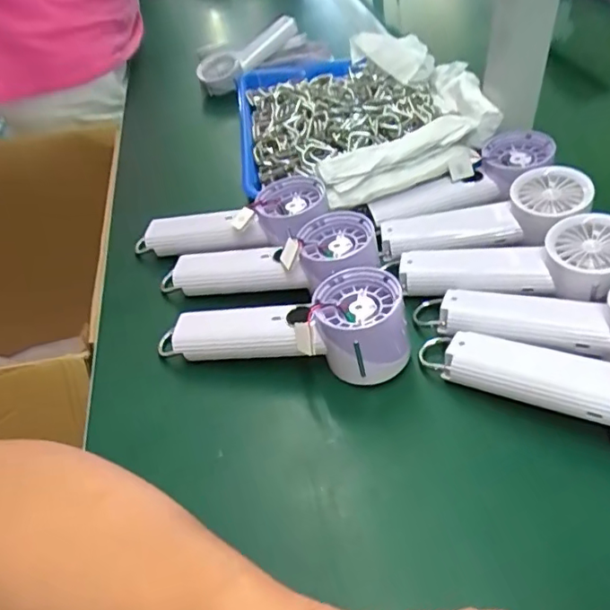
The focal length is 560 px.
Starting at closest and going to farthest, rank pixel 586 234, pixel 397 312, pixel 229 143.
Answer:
pixel 397 312, pixel 586 234, pixel 229 143

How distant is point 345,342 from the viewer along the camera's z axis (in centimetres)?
37.9

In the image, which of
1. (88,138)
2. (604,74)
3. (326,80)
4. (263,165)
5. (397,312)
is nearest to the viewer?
(397,312)

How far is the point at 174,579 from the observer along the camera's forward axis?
0.230 m

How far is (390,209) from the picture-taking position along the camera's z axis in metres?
0.526

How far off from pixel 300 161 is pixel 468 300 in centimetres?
24.7

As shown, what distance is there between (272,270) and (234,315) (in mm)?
53

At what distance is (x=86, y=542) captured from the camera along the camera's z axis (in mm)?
263

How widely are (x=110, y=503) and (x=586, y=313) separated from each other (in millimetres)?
329

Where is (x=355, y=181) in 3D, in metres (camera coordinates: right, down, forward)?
(0.047, -0.115, 0.520)

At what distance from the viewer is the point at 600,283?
15.50 inches

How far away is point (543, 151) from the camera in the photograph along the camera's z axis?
0.513m

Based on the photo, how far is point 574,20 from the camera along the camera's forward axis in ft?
3.536

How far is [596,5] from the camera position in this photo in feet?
3.459

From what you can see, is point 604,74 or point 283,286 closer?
point 283,286

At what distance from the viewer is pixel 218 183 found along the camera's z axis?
112.4 centimetres

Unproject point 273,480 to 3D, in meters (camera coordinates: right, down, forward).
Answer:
(-0.021, 0.118, 0.375)

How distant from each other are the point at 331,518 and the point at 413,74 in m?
0.516

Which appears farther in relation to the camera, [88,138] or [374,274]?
[88,138]

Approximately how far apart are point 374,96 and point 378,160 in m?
0.180

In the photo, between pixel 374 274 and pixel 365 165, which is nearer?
pixel 374 274

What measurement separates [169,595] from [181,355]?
0.235m

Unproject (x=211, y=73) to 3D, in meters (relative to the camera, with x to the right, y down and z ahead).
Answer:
(-0.131, -0.325, 0.781)
